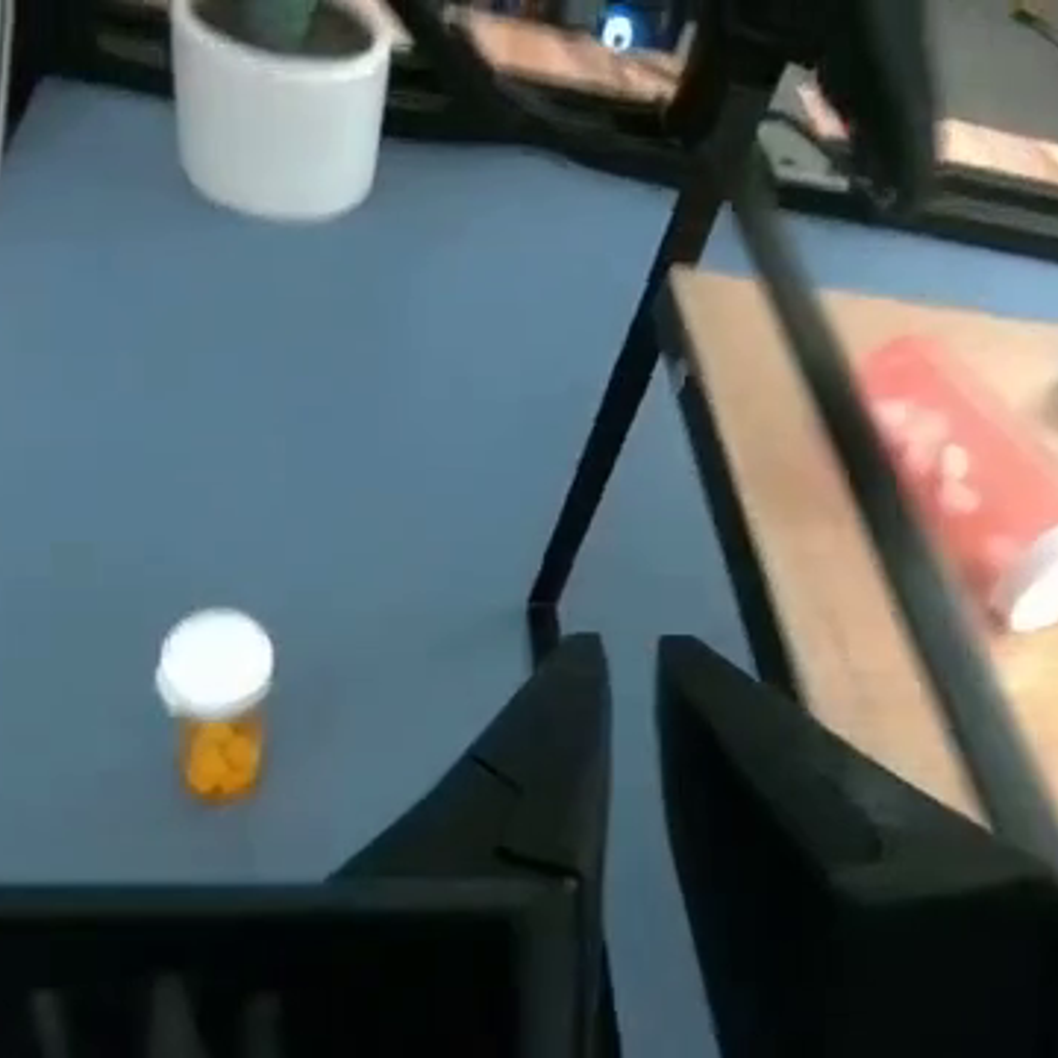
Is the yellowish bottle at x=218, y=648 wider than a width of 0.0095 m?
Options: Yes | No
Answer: Yes
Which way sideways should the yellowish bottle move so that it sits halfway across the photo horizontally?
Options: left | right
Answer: right
